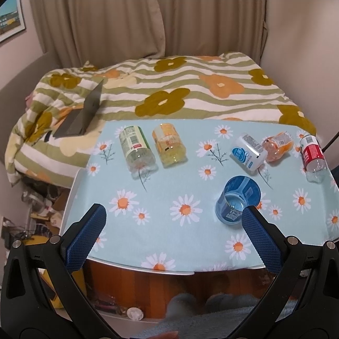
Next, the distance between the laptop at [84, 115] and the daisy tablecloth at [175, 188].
0.610 m.
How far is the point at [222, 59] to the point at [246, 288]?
1.812 m.
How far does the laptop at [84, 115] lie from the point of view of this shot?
0.667 m.
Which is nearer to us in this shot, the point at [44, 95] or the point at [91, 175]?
The point at [91, 175].
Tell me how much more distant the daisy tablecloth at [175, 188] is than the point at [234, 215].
0.093 m.
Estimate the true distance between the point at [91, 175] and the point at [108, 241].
0.175 m.
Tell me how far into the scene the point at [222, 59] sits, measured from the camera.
1.145 m.
